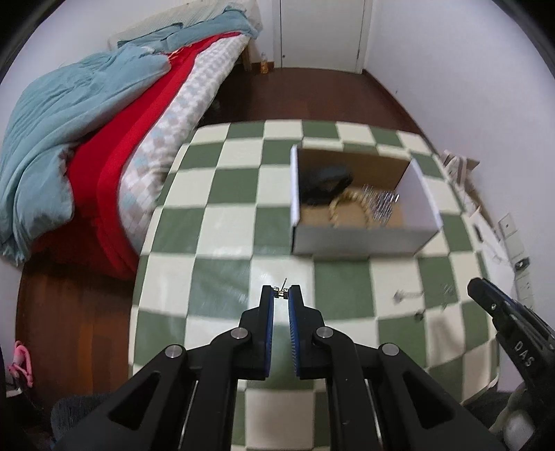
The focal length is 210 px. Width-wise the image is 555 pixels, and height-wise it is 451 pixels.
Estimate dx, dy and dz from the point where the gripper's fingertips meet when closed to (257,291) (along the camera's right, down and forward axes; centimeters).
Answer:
(-2.6, 3.1, 11.2)

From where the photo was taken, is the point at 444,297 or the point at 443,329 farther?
the point at 444,297

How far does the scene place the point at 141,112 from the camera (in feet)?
1.32

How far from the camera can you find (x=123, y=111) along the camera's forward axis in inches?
16.09

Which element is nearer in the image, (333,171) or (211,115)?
(333,171)

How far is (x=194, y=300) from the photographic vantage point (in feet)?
0.77

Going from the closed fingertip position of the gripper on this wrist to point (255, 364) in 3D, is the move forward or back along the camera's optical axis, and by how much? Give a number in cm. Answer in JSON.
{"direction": "back", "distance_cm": 6.9}

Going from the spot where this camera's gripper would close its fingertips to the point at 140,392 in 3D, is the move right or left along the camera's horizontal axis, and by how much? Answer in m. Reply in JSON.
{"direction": "left", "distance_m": 0.042}

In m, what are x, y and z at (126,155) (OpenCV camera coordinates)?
(-0.302, -0.156, 0.318)

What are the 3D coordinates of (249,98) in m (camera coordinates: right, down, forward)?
(-0.222, -1.017, 1.333)

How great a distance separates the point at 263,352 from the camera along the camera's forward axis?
6.7cm

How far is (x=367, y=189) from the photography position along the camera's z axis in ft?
1.02

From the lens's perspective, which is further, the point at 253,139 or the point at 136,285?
the point at 253,139

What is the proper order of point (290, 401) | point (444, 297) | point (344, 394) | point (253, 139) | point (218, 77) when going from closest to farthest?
point (344, 394) → point (290, 401) → point (444, 297) → point (253, 139) → point (218, 77)

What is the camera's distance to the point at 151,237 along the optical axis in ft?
0.91

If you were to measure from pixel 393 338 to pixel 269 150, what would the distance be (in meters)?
0.35

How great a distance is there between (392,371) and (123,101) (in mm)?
747

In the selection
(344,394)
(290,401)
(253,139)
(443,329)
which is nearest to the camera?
(344,394)

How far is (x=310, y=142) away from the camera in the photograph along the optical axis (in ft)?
1.21

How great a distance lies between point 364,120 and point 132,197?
1.40m

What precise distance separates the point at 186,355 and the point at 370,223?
27.8 cm

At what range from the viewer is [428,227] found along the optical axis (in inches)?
8.72

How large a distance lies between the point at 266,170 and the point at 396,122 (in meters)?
1.43

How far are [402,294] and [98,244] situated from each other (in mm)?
596

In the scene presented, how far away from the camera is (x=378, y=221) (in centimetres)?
28.4

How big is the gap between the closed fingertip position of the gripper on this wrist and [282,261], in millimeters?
130

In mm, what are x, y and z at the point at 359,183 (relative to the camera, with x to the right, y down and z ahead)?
(123, -80, 306)
